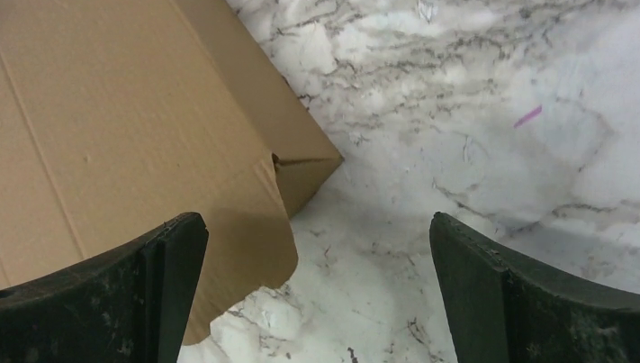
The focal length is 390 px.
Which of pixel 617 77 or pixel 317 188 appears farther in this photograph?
pixel 317 188

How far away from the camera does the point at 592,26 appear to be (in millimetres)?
134

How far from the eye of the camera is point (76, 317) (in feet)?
0.25

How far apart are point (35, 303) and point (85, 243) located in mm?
113

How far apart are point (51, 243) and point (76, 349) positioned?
0.12 metres

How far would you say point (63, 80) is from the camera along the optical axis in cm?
20.0

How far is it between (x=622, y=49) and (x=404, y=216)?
10.7 centimetres

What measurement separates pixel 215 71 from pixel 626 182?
0.17 metres

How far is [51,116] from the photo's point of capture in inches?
7.64

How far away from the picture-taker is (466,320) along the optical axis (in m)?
0.11

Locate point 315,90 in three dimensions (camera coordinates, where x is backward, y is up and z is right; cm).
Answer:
(-21.7, 5.1, -0.2)

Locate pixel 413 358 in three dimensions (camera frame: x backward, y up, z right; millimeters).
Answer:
(-195, -88, 47)

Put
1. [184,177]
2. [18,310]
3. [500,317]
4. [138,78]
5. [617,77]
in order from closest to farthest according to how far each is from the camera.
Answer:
[18,310] → [500,317] → [617,77] → [184,177] → [138,78]

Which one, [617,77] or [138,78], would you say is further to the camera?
[138,78]

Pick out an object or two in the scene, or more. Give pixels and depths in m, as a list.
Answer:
- box (109, 107): 0.191 m

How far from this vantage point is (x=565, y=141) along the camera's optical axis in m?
0.14

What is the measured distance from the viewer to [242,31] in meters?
0.24

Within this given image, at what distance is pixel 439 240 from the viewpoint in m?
0.14
